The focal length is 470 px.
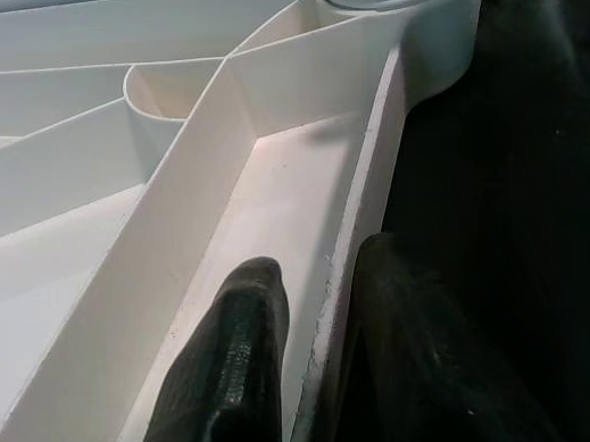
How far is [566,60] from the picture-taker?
0.172m

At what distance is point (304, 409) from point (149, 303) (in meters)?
0.068

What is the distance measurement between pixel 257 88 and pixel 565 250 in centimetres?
11.6

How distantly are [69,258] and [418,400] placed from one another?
153mm

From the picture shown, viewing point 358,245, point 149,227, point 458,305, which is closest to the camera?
point 458,305

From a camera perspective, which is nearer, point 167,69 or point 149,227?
point 149,227

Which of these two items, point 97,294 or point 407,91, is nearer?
point 97,294

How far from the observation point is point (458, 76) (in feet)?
0.585

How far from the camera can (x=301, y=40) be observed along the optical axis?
16.2 cm

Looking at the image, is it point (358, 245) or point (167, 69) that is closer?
point (358, 245)

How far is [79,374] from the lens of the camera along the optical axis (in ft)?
0.352

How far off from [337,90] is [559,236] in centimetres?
9.0

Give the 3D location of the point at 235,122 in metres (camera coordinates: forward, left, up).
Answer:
(0.177, 0.023, 0.038)

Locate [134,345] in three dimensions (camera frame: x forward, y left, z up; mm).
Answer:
(124, 43, -34)

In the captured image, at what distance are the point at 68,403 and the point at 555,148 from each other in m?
0.154

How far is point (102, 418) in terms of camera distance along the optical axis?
113 mm

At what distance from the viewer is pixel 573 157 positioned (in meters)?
0.143

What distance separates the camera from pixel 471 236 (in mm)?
133

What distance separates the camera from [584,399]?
0.322 feet

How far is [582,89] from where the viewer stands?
6.37 inches

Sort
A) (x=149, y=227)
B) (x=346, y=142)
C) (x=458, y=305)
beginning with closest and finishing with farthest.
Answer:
1. (x=458, y=305)
2. (x=149, y=227)
3. (x=346, y=142)

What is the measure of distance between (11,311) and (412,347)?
0.156m

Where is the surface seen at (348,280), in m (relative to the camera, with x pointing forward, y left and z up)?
(0.092, -0.010, -0.012)
